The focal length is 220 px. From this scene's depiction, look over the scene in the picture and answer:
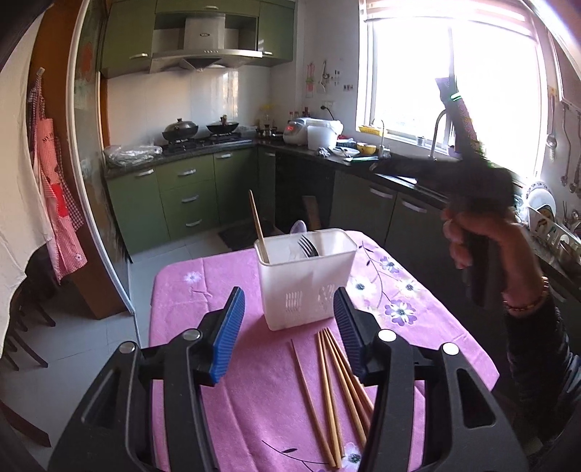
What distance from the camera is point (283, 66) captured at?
183.6cm

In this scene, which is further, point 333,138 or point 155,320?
point 333,138

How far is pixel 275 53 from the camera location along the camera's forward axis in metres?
1.574

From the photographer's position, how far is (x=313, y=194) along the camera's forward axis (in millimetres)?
1433

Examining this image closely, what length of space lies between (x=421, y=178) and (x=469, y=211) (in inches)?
2.00

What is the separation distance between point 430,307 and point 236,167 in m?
1.749

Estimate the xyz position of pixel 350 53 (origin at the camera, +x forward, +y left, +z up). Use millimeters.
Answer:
(1306, -507, 1500)

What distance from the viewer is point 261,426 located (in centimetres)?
22.3

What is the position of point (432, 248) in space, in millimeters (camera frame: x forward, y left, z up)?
(846, -641, -45)

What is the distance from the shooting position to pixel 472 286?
0.159 m

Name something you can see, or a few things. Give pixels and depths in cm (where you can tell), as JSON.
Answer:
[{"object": "pink tablecloth", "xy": [182, 290], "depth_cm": 44.1}, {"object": "fork", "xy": [307, 245], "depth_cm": 33.7}, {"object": "white utensil holder", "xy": [306, 277], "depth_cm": 31.2}, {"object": "tiled floor", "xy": [108, 341]}, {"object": "upright chopstick", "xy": [258, 227]}]

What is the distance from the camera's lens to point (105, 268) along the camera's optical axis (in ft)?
3.024

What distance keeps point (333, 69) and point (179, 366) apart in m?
2.117

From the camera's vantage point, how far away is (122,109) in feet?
4.386

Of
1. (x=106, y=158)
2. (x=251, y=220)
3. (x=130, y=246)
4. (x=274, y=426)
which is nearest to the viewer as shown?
(x=274, y=426)

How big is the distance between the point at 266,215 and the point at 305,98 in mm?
1220

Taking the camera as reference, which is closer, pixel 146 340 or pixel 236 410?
pixel 236 410

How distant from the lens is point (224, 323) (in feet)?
0.304
